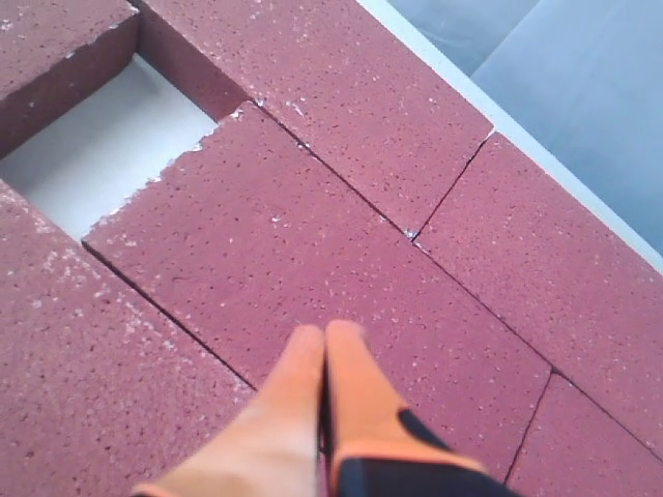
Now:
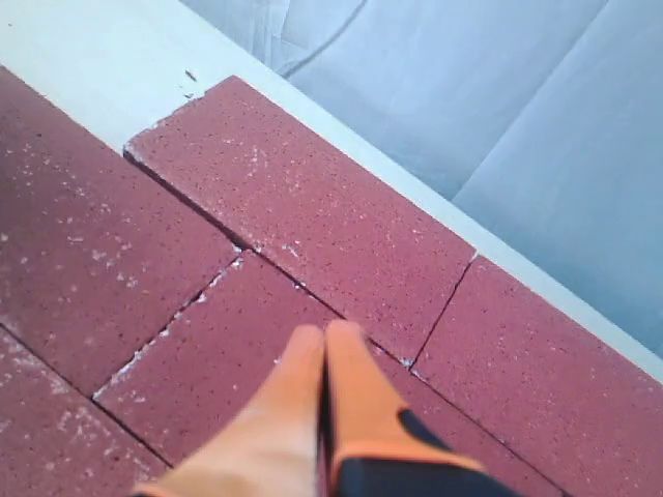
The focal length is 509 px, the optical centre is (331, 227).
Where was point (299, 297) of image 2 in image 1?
[302, 157]
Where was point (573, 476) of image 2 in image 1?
[564, 354]
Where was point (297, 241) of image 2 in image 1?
[303, 98]
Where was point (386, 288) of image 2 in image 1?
[395, 157]
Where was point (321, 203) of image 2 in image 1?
[331, 58]
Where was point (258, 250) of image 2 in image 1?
[259, 103]
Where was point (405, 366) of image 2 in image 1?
[408, 237]
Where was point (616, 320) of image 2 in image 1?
[622, 216]
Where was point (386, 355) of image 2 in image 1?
[390, 225]
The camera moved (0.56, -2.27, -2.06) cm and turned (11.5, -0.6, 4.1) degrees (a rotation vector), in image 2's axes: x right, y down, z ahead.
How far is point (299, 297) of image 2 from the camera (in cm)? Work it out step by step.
In image 1: (302, 157)
Lens distortion: small
With the camera's turn undone = (302, 157) rotated by (-11.5, 0.6, -4.1) degrees = (306, 262)
Parallax in y = 262 − 297 = -35 px
Pixels from centre = 262 − 227 = 35 px
Depth = (focal length × move down − pixels from centre × move ahead) ÷ parallax = (509 × (-2.27) − 35 × (-2.06)) ÷ (-35) = (-1155.43 − (-72.1)) ÷ (-35) = -1083.33 ÷ (-35) = 31.0 cm
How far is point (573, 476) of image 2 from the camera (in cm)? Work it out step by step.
In image 1: (564, 354)
Lens distortion: small
With the camera's turn undone = (564, 354) rotated by (-11.5, 0.6, -4.1) degrees = (600, 452)
Parallax in x = 600 − 573 = 27 px
Pixels from centre = 600 − 331 = 269 px
Depth = (focal length × move right − pixels from centre × move ahead) ÷ parallax = (509 × 0.56 − 269 × (-2.06)) ÷ 27 = (285.04 − (-554.14)) ÷ 27 = 839.18 ÷ 27 = 31.1 cm
